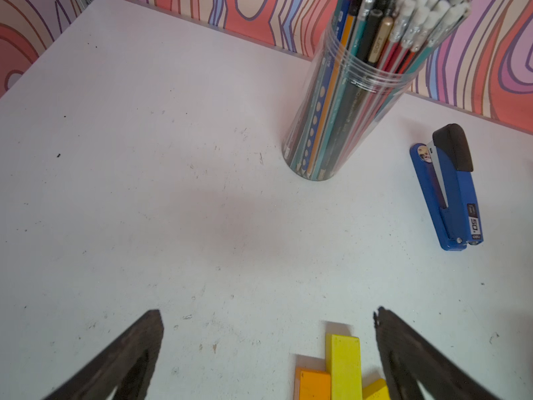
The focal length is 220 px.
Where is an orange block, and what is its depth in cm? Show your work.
Position in the image: (313, 384)
Edges: (295, 383), (330, 385)
Size in pixels = sqrt((330 - 295)^2 + (385 - 383)^2) = 35 px
True size ≈ 3.1 cm
Distance from the camera = focal length * true size / size in pixels = 220 * 3.1 / 35 = 19.5 cm
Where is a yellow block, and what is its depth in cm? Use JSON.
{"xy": [343, 367], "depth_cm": 20.1}
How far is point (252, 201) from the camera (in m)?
0.259
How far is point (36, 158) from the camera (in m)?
0.234
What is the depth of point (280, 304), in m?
0.222
